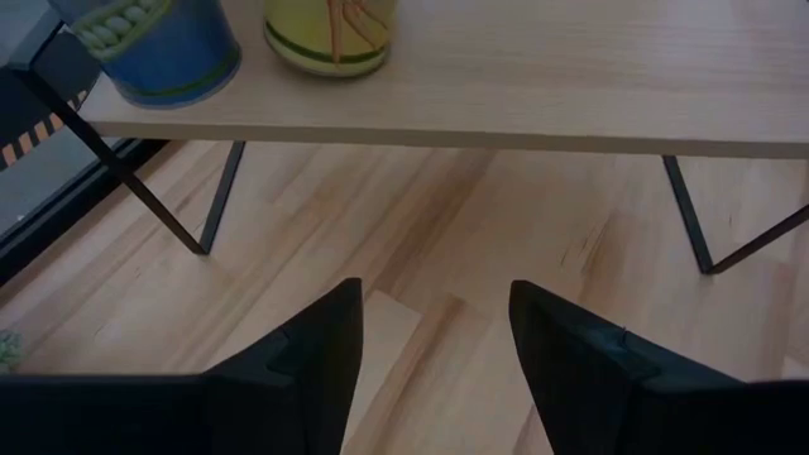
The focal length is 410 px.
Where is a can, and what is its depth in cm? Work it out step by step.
Pixel: (326, 36)
Opposite edges: (266, 38), (389, 38)
Apparent size = 389 - 266 = 123 px
Physical size ~ 6.0 cm
Depth = focal length * physical size / apparent size = 410 * 6.0 / 123 = 20.0 cm
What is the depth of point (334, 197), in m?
0.355
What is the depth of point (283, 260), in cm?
32.6
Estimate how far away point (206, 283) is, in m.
0.318
